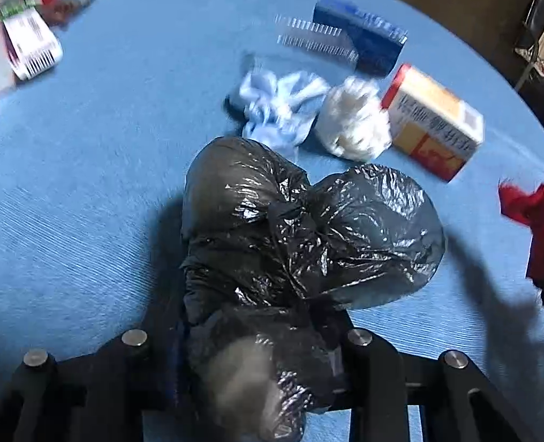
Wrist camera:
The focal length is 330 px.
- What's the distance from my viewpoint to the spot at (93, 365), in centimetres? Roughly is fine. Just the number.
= 6
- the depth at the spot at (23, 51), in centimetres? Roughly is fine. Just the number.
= 18
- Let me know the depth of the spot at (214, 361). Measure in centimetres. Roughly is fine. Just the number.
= 7
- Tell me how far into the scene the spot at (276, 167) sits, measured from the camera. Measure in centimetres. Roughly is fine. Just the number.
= 12
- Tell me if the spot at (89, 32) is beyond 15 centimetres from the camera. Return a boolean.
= true
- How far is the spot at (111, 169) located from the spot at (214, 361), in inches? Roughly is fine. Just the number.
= 5
